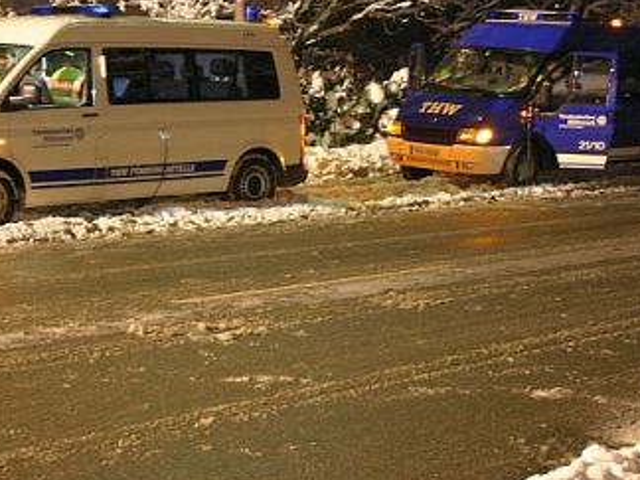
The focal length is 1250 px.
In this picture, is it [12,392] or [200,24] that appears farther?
[200,24]

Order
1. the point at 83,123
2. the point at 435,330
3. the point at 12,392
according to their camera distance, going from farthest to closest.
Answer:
1. the point at 83,123
2. the point at 435,330
3. the point at 12,392

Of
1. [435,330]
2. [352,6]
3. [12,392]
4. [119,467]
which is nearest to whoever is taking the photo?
[119,467]

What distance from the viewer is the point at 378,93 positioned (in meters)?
23.2

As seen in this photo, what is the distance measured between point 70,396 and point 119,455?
41.7 inches

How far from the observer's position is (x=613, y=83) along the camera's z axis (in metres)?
18.4

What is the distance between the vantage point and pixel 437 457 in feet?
20.9

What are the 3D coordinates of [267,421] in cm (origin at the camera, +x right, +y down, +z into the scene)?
(-29, 99, 685)

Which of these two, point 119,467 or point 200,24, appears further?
point 200,24

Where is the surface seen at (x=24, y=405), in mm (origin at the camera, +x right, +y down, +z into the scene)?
(-1648, 925, 6993)

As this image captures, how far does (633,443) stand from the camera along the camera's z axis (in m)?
6.61

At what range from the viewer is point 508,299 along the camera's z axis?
10231 mm

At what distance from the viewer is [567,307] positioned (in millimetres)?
9979

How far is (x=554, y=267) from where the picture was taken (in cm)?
1174

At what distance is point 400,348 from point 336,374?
0.83 meters

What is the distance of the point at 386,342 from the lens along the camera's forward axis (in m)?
8.67

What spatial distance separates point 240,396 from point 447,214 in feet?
28.1

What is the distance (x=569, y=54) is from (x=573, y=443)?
487 inches

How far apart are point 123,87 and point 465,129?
5445 millimetres

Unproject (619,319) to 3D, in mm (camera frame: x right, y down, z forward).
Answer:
(2267, 596, 9600)

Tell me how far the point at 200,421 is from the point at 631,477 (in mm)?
2374

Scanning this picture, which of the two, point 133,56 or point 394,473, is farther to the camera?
point 133,56

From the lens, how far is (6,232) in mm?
12559
